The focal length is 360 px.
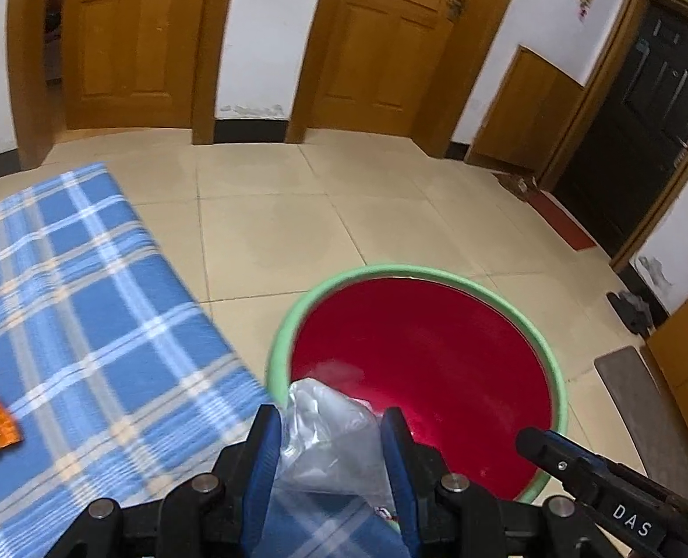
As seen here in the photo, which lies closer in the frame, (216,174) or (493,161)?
(216,174)

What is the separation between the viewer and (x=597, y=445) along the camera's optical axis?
866mm

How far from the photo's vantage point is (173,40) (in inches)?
49.33

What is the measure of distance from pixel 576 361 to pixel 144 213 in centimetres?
164.3

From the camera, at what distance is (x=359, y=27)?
152.2 cm

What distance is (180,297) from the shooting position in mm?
212

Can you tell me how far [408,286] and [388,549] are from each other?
0.792 feet

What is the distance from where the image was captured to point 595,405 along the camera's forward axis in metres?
0.986

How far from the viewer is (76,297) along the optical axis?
7.41 inches

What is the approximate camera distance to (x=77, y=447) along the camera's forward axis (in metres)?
0.128

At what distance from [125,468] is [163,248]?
3.242 feet

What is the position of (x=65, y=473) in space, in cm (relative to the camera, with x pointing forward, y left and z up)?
(11.6, 13.7, -9.0)

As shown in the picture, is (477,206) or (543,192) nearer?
(477,206)

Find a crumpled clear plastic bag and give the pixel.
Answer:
(328, 439)

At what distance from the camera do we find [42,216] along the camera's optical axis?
23.3cm

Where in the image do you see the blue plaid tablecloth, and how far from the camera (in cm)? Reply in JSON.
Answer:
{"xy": [48, 300], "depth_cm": 18.0}

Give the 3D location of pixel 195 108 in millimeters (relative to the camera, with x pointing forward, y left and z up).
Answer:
(1381, 649, 784)

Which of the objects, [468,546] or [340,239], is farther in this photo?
[340,239]

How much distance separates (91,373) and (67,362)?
0.020 m
